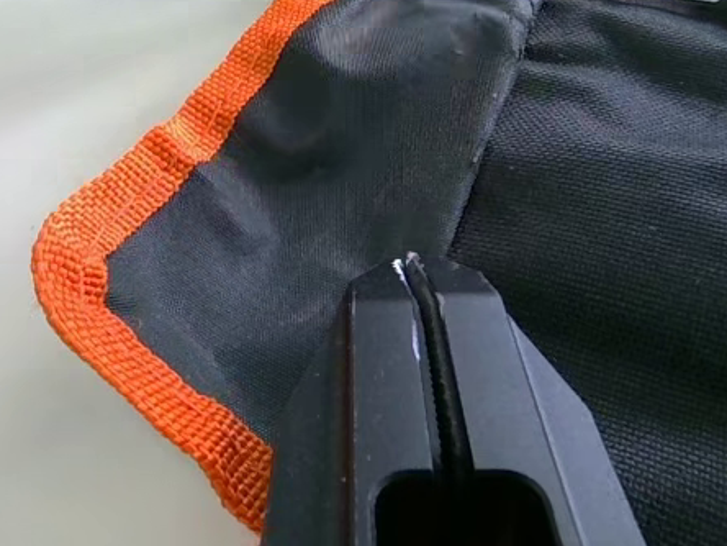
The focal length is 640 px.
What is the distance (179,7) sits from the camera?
0.151 m

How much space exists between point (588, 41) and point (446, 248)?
0.059 meters

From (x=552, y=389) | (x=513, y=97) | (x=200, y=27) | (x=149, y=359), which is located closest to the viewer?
(x=552, y=389)

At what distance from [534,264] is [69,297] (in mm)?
71

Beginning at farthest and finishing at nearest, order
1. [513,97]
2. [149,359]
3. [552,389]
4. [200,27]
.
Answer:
[200,27]
[513,97]
[149,359]
[552,389]

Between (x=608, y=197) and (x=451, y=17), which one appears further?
(x=451, y=17)

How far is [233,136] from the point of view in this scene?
126mm

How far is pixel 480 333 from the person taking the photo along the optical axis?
72 mm

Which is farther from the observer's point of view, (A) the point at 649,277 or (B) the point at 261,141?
(B) the point at 261,141

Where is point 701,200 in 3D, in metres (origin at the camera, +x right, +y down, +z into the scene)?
(0.055, -0.012, 0.105)

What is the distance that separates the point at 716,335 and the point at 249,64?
98 mm

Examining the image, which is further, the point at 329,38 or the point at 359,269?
the point at 329,38

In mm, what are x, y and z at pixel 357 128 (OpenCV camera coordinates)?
(-1, -27, 120)

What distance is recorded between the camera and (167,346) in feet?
0.312

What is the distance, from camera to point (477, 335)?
7.1 centimetres

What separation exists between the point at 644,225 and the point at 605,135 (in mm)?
20

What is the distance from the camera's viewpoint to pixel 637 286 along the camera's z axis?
9.7cm

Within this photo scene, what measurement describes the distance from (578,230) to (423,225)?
0.025 meters

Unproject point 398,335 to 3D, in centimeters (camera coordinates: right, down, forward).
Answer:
(0.4, 0.7, 7.2)

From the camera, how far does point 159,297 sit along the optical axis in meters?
0.102

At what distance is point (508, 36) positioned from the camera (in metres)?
0.125

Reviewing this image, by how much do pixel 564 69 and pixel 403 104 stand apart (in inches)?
1.33

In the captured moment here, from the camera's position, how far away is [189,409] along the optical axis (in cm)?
8.6
